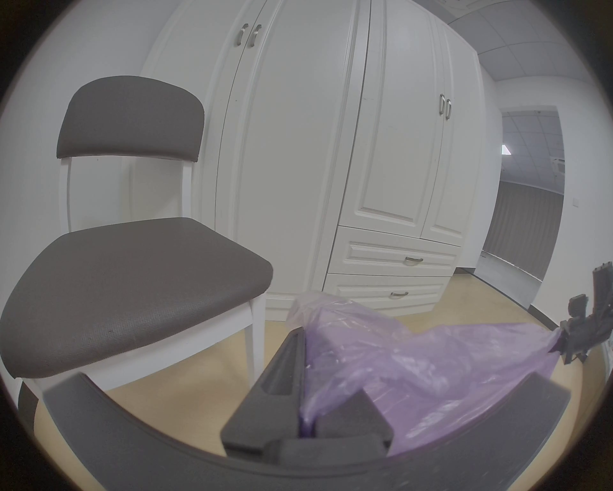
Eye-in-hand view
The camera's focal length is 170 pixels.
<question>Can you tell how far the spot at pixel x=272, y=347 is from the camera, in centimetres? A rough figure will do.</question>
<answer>55 cm</answer>
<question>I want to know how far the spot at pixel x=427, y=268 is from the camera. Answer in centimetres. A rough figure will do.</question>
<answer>70 cm</answer>
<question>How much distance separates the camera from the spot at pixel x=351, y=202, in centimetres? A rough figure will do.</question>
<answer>53 cm</answer>
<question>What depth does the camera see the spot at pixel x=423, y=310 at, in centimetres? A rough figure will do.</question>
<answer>84 cm</answer>
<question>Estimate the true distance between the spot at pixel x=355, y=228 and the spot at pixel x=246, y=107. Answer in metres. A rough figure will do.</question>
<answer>0.52 m</answer>
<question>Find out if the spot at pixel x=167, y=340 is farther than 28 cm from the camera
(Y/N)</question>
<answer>N</answer>
